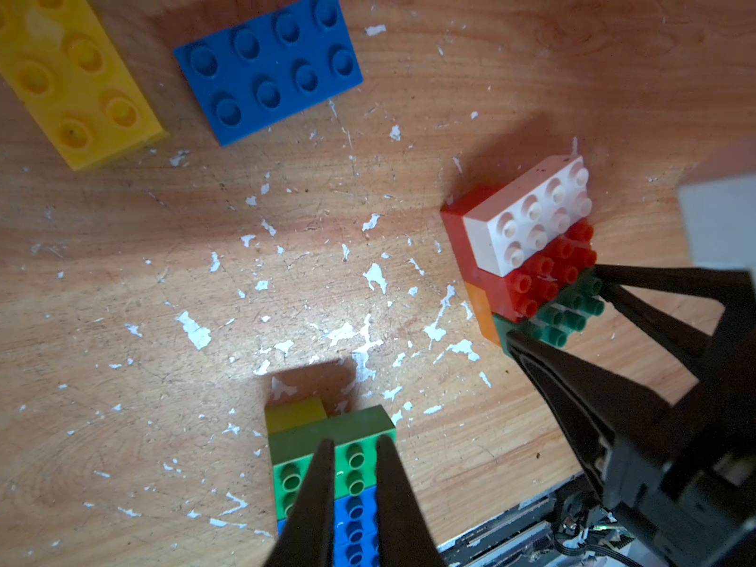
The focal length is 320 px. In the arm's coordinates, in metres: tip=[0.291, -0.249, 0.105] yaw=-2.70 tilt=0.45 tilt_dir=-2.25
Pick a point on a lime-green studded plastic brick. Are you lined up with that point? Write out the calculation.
Lime-green studded plastic brick: at (355, 430)
Spot straight below the gripper: (291, 332)
Gap right in the picture: about 0.023 m
Gap up in the picture: about -0.042 m
Picture right, in the arm's axes = (cos(yaw), sin(yaw)) = (cos(-2.70), sin(-2.70)) = (-0.904, -0.427)
Picture up, in the arm's axes = (-sin(yaw), cos(yaw)) = (0.427, -0.904)
Move = gap right * picture right + gap up * picture up = 0.023 * (-0.904, -0.427) + (-0.042) * (0.427, -0.904) = (-0.039, 0.028) m
New position = tip + move = (0.291, -0.249) + (-0.039, 0.028) = (0.252, -0.221) m
Distance to move = sqrt((-0.039)^2 + 0.028^2) = 0.048 m
Lined up (within 0.02 m)? 0.048 >= 0.02, so no
